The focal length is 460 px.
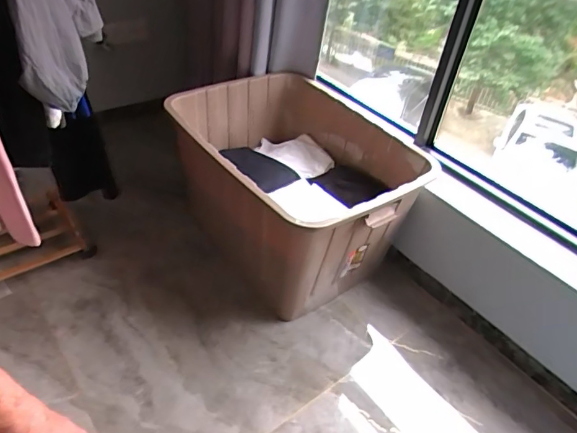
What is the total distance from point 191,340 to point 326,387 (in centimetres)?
40.6

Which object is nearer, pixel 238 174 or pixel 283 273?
pixel 238 174

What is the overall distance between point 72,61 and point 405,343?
45.70 inches

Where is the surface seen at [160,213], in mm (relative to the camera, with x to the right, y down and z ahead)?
(-499, -11, 1805)

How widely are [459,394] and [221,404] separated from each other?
662 mm

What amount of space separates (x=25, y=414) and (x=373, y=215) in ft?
3.08

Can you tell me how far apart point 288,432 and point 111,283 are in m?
0.69

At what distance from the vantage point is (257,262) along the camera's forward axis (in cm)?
154.0

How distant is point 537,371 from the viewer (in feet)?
4.33

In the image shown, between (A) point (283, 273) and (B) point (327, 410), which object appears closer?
(B) point (327, 410)

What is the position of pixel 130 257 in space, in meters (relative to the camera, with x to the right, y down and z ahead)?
(-0.519, 0.134, 1.524)

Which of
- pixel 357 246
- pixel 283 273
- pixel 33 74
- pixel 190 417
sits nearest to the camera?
pixel 33 74

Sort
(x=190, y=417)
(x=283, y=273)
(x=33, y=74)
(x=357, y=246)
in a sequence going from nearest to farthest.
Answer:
(x=33, y=74) < (x=190, y=417) < (x=357, y=246) < (x=283, y=273)

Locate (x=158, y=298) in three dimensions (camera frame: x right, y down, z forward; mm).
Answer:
(-398, 250, 1419)

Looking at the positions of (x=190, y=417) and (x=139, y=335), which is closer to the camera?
(x=190, y=417)

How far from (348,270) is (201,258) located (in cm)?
54.4

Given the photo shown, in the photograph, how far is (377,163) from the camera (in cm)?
164.4

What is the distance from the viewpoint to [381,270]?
1560 mm

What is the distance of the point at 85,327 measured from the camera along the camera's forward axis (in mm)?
1350

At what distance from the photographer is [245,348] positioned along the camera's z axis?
133.5cm

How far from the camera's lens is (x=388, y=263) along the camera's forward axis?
1.54m

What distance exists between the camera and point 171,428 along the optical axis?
1160 mm

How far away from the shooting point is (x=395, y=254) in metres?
1.51
